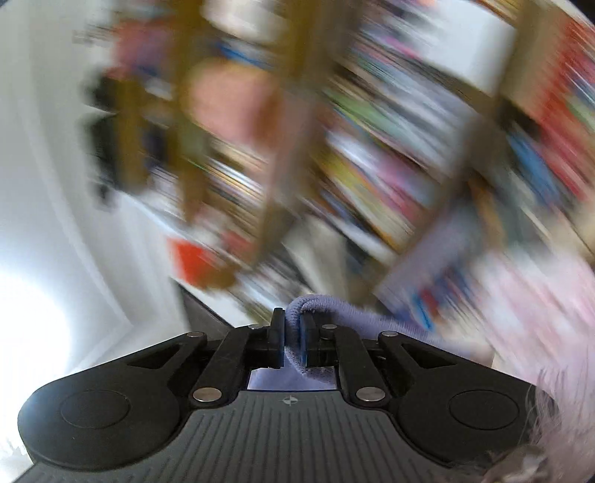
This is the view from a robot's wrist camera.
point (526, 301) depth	282 mm
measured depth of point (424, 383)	56 mm
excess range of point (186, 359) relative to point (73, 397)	27 mm
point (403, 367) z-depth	66 mm
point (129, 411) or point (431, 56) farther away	point (431, 56)
